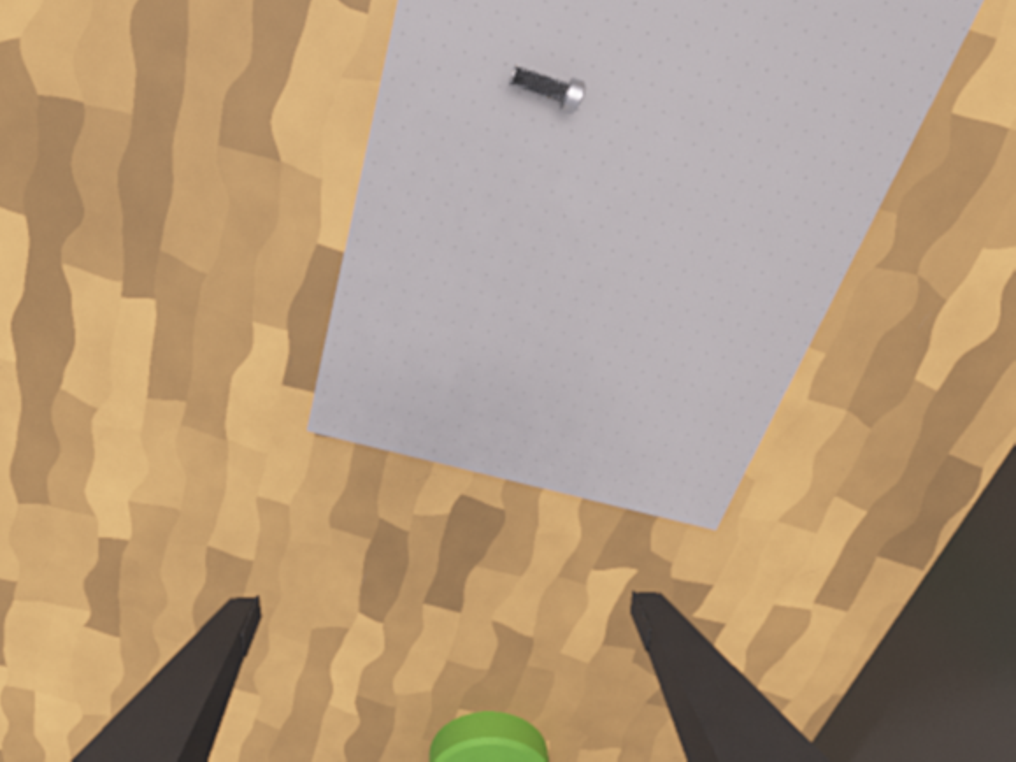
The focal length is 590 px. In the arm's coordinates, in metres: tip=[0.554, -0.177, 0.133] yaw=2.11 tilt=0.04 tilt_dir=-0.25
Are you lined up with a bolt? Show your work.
Bolt: at (550, 88)
Going straight down, the gripper lands at: (453, 362)
Offset right in the image ≈ 0.047 m
Offset up in the image ≈ 0.143 m
Image right, in the arm's axes = (cos(yaw), sin(yaw)) = (cos(2.11), sin(2.11)) = (-0.513, 0.858)
Image up, in the arm's axes = (-sin(yaw), cos(yaw)) = (-0.858, -0.513)
Move = offset right * image right + offset up * image up = 0.047 * (-0.513, 0.858) + 0.143 * (-0.858, -0.513) = (-0.147, -0.033) m
Goal = tip + move = (0.554, -0.177) + (-0.147, -0.033) = (0.407, -0.210) m
Length of the move = sqrt((-0.147)^2 + (-0.033)^2) = 0.151 m
Lined up (within 0.02 m)? 0.151 >= 0.02, so no
